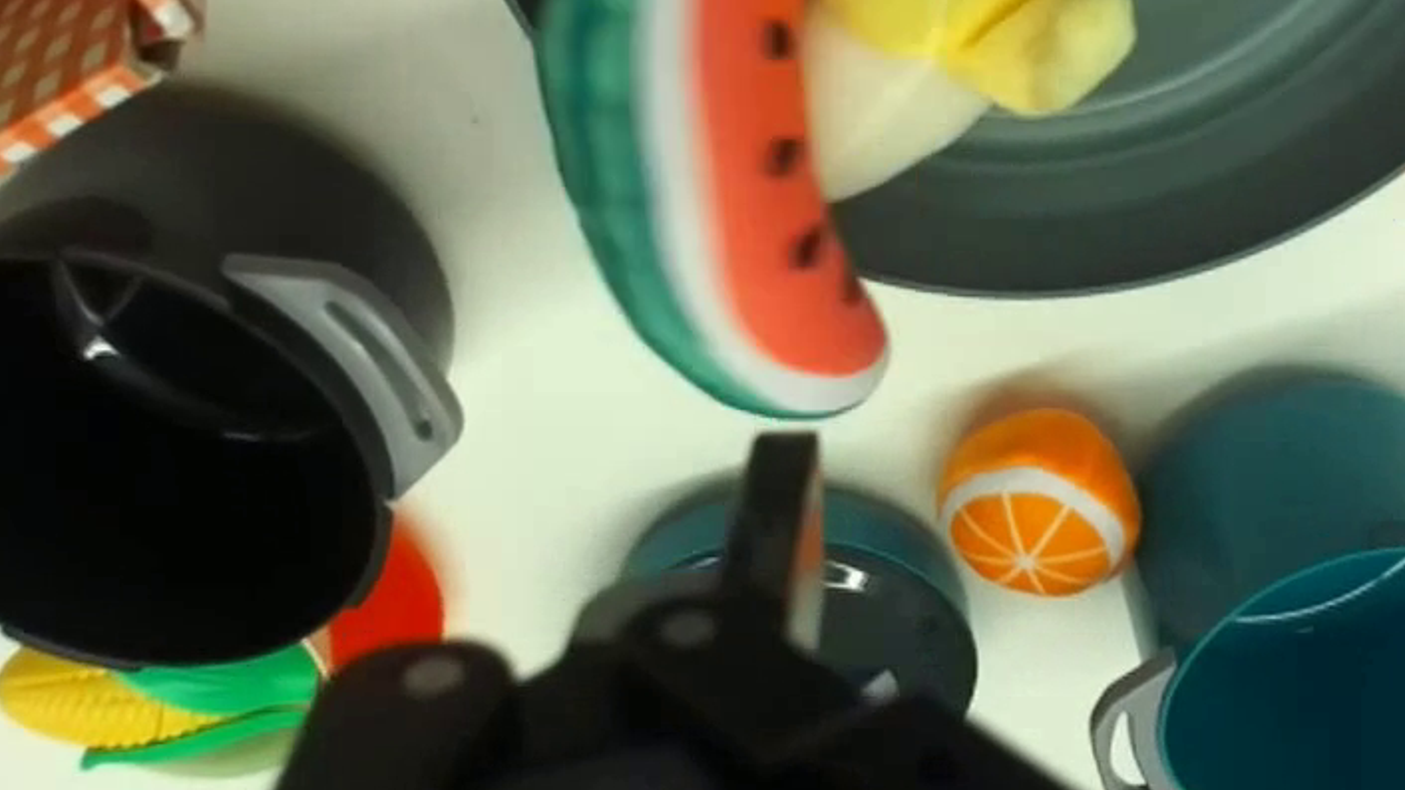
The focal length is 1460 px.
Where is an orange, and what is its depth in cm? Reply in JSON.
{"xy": [1035, 500], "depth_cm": 38.8}
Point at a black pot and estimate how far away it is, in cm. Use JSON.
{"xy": [132, 404], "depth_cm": 37.9}
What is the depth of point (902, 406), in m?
0.42
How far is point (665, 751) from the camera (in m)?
0.11
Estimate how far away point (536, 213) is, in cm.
37.4
